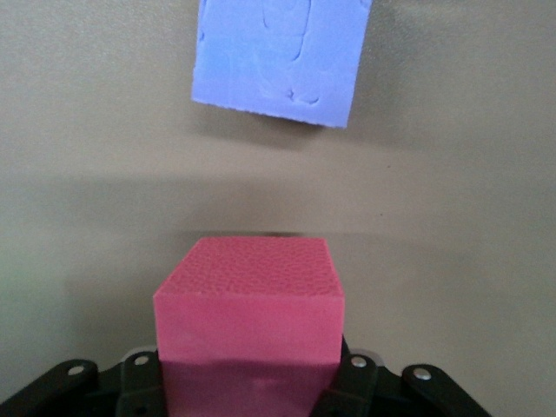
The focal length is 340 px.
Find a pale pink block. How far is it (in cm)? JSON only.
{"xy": [249, 307], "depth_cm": 9.4}
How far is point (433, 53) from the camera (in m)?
0.166
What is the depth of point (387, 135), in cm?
18.0
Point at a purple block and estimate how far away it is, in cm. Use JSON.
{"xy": [281, 58], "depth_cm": 11.7}
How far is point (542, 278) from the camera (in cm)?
19.8
